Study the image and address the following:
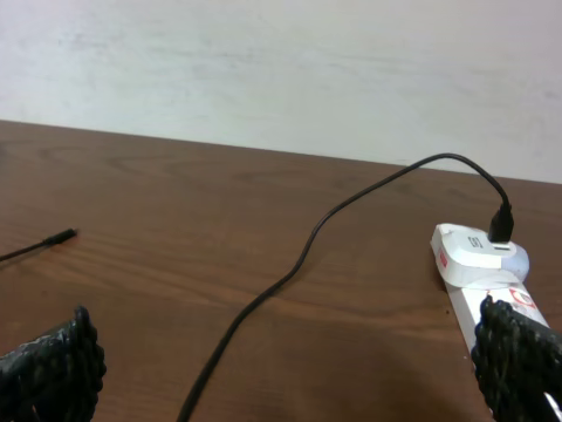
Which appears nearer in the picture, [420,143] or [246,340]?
[246,340]

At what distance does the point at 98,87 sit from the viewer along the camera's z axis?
1.995ft

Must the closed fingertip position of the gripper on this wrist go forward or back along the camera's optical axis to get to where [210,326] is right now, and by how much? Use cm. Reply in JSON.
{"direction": "forward", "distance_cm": 21.2}

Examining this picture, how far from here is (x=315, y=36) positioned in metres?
0.525

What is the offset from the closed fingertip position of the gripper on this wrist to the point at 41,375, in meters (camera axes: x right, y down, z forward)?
(-0.047, -0.002, -0.021)

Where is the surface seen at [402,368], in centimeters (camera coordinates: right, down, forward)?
(9.1, 11.8, 28.4)

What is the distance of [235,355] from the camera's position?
0.933ft

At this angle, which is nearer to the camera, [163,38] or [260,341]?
[260,341]

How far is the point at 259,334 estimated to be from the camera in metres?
0.303

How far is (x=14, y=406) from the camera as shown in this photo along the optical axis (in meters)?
0.067

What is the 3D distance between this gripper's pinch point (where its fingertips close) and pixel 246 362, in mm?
202

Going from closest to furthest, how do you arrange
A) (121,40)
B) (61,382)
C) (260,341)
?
(61,382) < (260,341) < (121,40)

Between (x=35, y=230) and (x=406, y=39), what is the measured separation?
51.4cm

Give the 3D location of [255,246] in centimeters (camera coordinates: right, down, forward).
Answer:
(-2.6, 3.8, 40.1)

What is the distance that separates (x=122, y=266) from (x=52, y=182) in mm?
216

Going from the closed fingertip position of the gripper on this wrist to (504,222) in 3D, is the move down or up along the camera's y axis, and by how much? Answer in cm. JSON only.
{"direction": "up", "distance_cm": 2.5}

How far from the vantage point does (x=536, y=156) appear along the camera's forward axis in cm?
56.7

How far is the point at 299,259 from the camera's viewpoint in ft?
1.252

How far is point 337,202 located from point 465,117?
0.241 metres

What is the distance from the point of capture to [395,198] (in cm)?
50.7

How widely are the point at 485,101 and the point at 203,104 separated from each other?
0.419 metres

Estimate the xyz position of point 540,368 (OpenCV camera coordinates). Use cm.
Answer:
(5.0, 3.1, 7.3)

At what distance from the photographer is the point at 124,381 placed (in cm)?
26.1

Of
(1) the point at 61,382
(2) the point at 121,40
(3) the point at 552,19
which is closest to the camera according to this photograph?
(1) the point at 61,382

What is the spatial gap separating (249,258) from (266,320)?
8.2cm

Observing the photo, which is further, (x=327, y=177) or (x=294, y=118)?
(x=294, y=118)

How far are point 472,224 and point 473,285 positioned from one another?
166 millimetres
